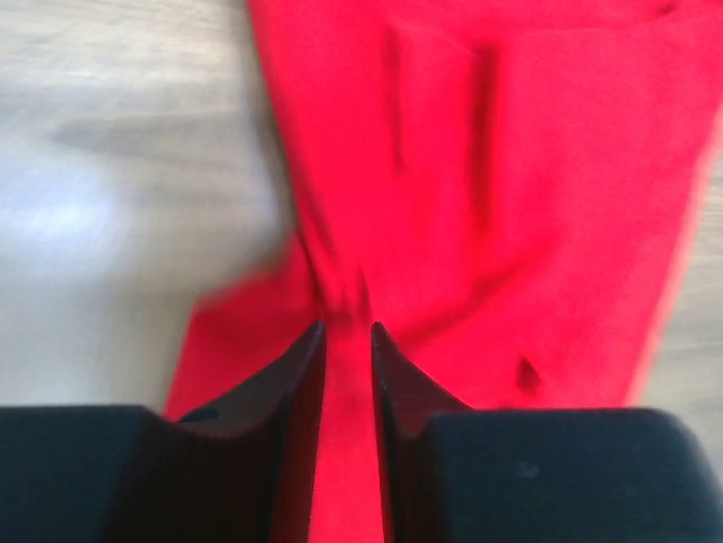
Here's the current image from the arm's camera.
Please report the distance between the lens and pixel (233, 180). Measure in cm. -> 17cm
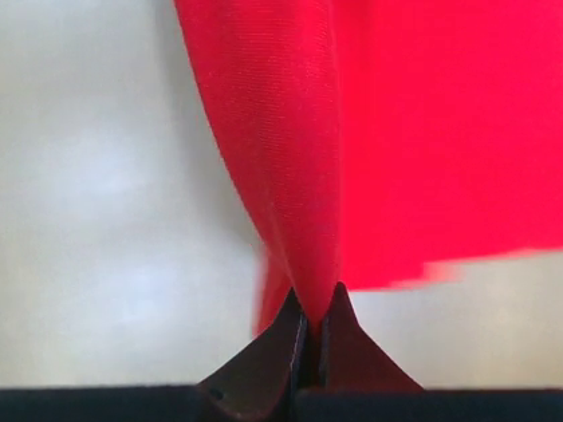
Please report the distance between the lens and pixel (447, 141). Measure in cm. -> 25cm
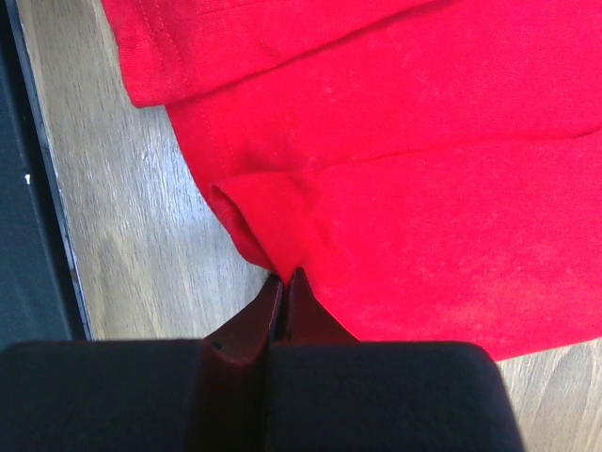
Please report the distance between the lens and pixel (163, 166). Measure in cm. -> 16cm
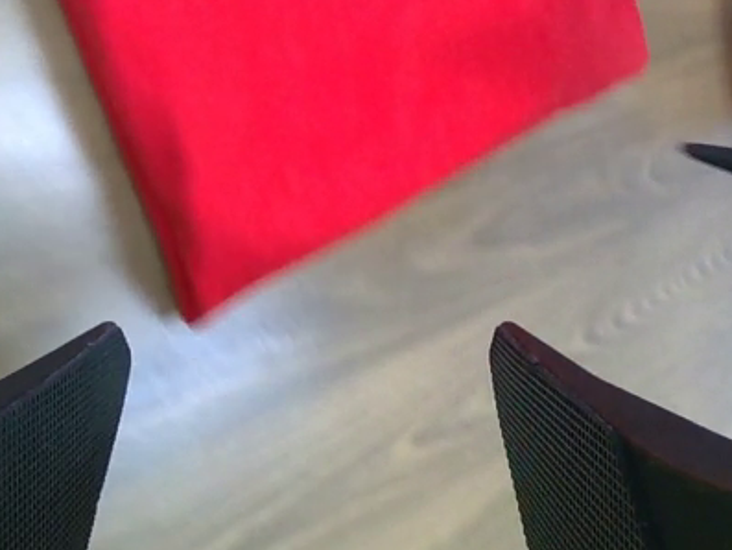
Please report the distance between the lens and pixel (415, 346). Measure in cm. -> 27cm
